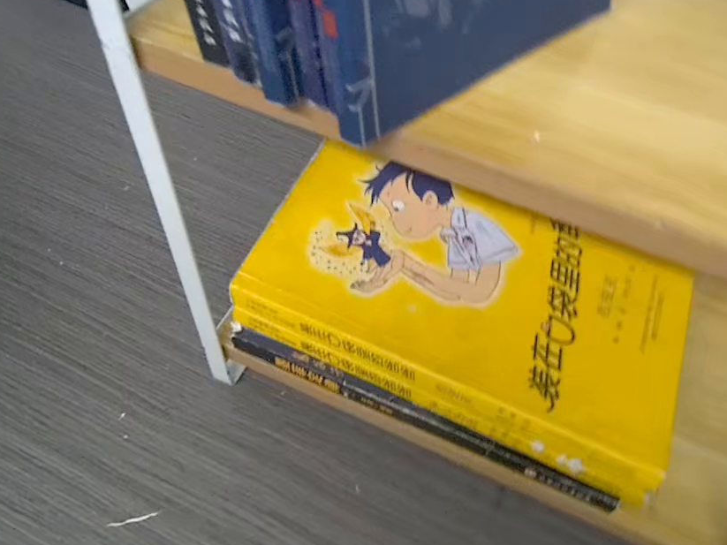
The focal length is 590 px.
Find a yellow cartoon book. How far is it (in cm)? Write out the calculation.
Location: (511, 321)
Edges: (277, 211), (676, 396)
Size in pixels = sqrt((676 - 277)**2 + (396 - 211)**2) = 440 px
True size ~ 21.0 cm
Distance from the camera = focal length * true size / size in pixels = 590 * 21.0 / 440 = 28.2 cm
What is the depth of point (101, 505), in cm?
30.4
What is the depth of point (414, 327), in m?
0.280
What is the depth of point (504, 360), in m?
0.275
